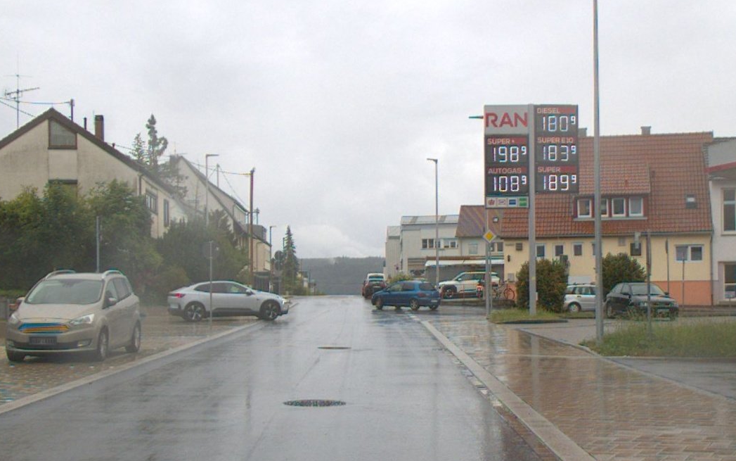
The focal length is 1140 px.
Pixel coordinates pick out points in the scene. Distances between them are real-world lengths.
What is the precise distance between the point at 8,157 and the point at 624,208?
33657 mm

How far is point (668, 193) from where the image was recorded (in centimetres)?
6508

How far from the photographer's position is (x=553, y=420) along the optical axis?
41.6 feet

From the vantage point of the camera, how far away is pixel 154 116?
252ft

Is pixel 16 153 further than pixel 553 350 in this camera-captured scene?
Yes

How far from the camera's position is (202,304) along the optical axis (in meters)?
44.9

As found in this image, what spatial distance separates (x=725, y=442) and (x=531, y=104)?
31545 mm

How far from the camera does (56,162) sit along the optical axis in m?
59.0

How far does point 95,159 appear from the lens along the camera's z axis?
5906 centimetres

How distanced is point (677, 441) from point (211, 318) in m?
27.6

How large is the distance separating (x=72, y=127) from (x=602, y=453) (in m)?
52.4

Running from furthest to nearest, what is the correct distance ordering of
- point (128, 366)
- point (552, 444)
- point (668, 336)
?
point (668, 336)
point (128, 366)
point (552, 444)

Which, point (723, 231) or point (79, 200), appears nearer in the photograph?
point (79, 200)

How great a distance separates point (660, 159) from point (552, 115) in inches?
1086

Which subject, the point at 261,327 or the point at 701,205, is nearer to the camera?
the point at 261,327

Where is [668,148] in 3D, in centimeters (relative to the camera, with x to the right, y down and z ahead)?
(1787, -468, 6715)

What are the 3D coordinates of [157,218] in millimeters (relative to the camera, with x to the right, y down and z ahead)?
(-12171, -634, 66072)

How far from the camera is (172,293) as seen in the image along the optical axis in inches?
1774

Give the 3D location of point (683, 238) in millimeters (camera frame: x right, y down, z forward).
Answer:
(17811, 434, 63436)

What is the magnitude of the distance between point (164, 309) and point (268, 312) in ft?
31.4

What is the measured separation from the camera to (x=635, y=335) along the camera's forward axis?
77.6 ft

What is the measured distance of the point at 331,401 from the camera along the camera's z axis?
14.7m

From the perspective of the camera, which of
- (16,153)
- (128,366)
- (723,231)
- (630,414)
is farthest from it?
(723,231)
